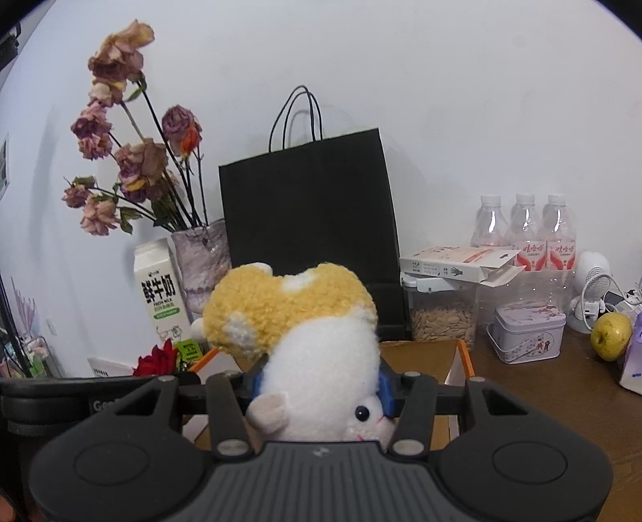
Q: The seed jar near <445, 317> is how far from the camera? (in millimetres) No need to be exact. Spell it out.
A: Three hundred ninety-nine millimetres.
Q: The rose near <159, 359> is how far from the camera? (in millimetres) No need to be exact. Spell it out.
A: One hundred eighty millimetres.
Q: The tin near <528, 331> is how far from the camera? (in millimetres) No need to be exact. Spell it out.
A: Three hundred thirty-three millimetres.
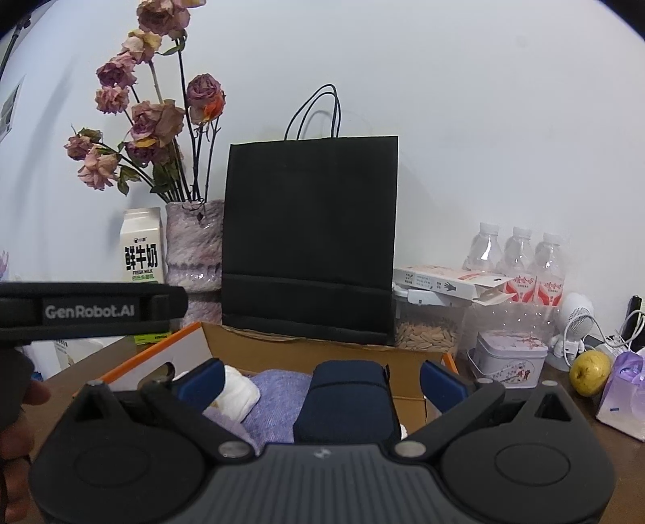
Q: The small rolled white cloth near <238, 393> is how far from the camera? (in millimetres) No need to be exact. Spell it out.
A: Two hundred sixty-three millimetres.
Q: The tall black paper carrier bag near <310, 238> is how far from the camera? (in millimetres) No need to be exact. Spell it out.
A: Four hundred four millimetres.
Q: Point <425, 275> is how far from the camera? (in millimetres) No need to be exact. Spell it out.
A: Three hundred eighty-seven millimetres.
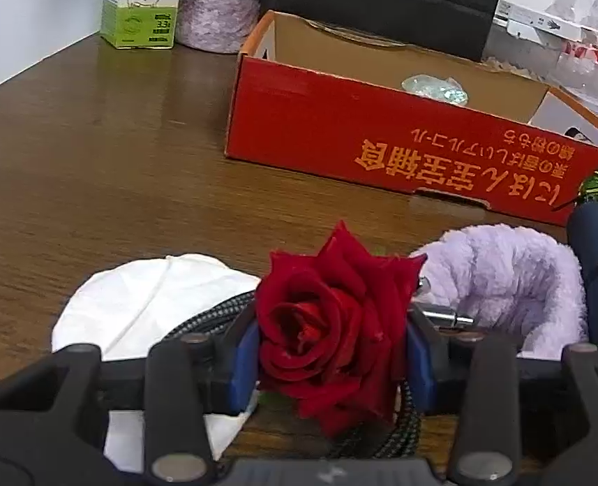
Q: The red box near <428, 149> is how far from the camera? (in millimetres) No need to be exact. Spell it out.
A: Three hundred thirty-six millimetres.
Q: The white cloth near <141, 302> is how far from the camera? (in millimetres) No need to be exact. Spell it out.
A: One hundred eighty-five millimetres.
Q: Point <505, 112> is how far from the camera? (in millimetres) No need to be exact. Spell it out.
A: Five hundred forty-six millimetres.
